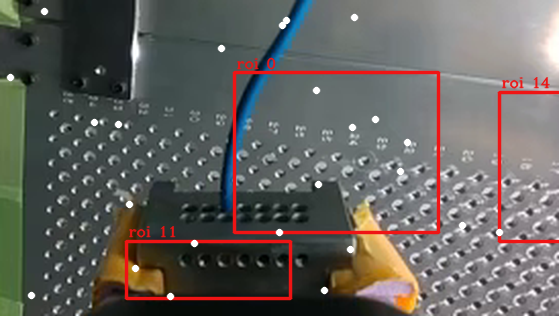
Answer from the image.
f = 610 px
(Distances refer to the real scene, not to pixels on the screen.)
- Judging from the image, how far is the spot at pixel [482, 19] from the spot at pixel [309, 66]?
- Around 4.7 inches, point to point.
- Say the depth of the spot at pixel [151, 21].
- It's about 17.3 inches away.
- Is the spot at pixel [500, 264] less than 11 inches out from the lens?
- No
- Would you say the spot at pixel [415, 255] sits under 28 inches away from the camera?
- Yes
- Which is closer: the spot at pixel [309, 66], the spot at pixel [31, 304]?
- The spot at pixel [309, 66] is nearer the lens.
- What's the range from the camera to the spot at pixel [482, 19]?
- That's 16.7 inches.
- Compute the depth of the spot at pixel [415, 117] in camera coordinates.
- Somewhere near 17.5 inches.
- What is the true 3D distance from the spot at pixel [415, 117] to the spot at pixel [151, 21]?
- approx 7.9 inches
